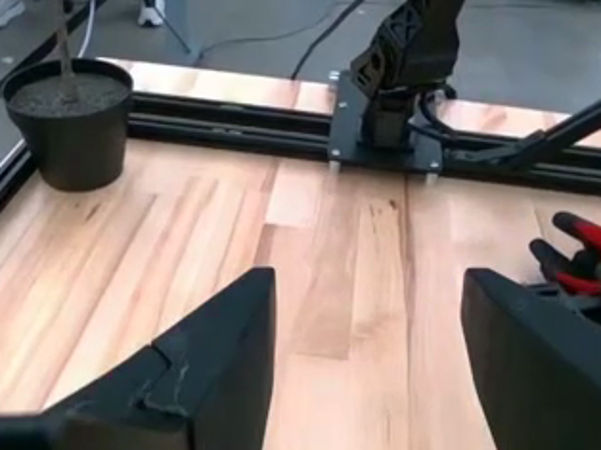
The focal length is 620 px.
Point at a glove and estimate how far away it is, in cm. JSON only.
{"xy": [577, 272], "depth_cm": 54.8}
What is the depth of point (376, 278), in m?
0.561
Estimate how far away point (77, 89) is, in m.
0.606
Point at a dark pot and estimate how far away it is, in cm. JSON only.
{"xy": [75, 142], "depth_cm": 58.0}
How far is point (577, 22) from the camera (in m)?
3.566
